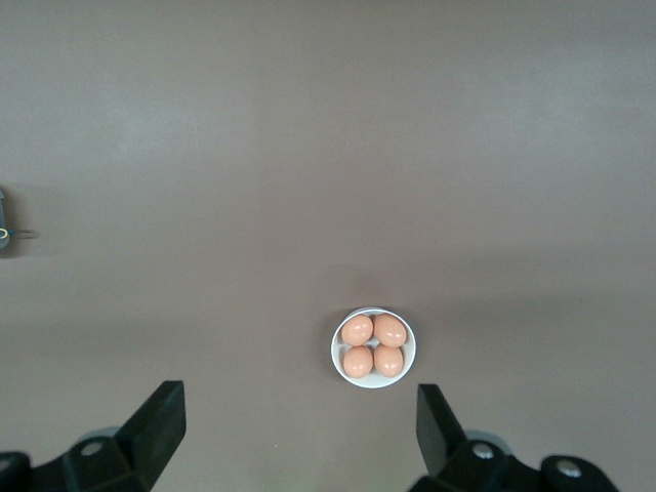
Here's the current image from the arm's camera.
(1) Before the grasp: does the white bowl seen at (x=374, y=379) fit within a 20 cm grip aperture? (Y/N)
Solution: Y.
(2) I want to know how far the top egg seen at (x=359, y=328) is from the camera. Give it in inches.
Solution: 21.5
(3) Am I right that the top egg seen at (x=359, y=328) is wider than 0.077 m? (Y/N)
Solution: N.
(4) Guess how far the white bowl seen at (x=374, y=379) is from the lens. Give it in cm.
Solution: 56.2
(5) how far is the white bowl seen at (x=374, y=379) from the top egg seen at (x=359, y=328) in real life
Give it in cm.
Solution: 8.1
